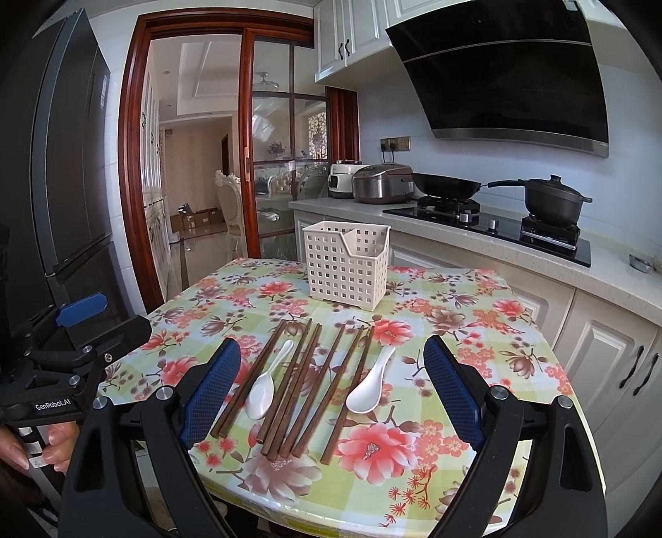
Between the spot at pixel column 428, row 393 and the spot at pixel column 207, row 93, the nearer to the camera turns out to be the spot at pixel column 428, row 393.
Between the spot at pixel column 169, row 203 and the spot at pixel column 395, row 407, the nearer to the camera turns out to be the spot at pixel column 395, row 407.
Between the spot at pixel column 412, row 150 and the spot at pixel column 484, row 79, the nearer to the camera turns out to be the spot at pixel column 484, row 79.
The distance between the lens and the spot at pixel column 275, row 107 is 1.45 m.
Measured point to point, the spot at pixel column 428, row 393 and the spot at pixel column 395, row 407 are 0.05 m apart.
